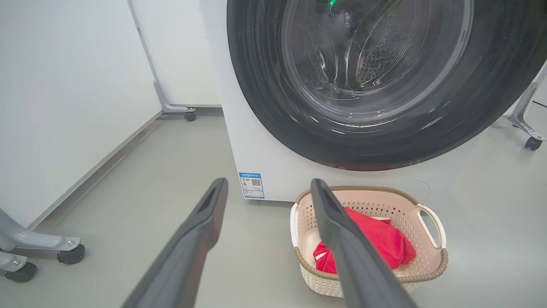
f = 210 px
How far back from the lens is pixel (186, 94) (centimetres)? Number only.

113.4

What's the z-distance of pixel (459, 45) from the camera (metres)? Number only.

0.323

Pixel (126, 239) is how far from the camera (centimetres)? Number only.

58.8

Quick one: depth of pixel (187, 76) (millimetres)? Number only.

1061

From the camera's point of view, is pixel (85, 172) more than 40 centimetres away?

Yes

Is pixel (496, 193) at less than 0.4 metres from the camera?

No

